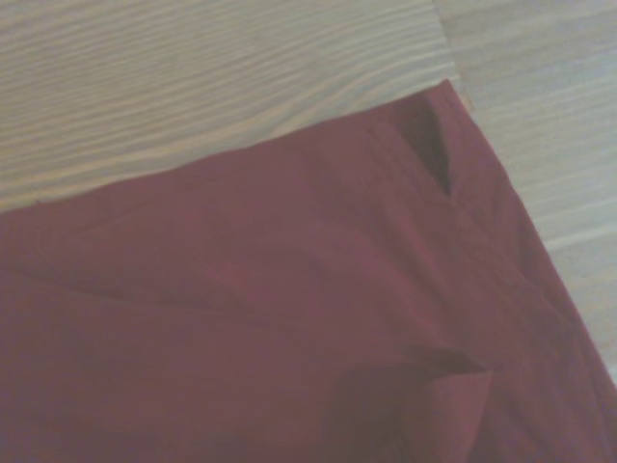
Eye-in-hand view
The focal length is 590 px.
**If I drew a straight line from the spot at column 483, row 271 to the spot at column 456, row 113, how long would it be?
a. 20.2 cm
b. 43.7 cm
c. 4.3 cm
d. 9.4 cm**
c

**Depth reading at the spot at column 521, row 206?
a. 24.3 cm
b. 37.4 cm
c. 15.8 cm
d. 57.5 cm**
c

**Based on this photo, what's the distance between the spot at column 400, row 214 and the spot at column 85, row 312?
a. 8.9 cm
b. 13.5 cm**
a

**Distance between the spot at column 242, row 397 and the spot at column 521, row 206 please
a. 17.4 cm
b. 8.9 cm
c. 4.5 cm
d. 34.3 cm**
b

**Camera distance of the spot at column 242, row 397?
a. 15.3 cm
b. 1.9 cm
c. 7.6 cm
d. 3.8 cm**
a

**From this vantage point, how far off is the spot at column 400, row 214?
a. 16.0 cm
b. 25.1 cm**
a

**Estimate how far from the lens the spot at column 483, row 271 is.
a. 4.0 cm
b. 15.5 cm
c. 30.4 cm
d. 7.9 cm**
b

